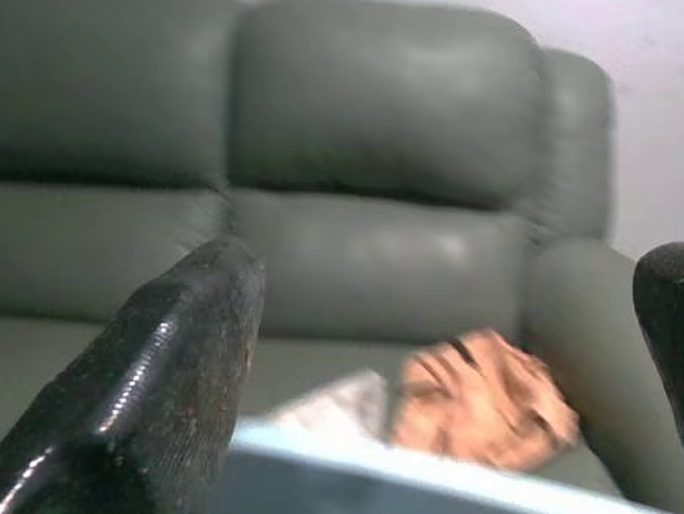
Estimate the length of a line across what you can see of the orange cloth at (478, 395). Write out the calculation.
Physical size ≈ 23.2 cm
Edges: (402, 378), (576, 417)
Apparent size = √((576 − 402)² + (417 − 378)²) = 178 px
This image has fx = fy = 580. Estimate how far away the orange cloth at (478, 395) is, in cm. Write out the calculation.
Distance from the camera = focal length × physical size / apparent size = 580 × 23.2 / 178 = 75.6 cm
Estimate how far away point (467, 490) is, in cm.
35.2
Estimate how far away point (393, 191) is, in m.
0.945
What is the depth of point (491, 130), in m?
0.917
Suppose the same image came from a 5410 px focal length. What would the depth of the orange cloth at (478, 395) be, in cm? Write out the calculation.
Distance from the camera = focal length × physical size / apparent size = 5410 × 23.2 / 178 = 705.1 cm
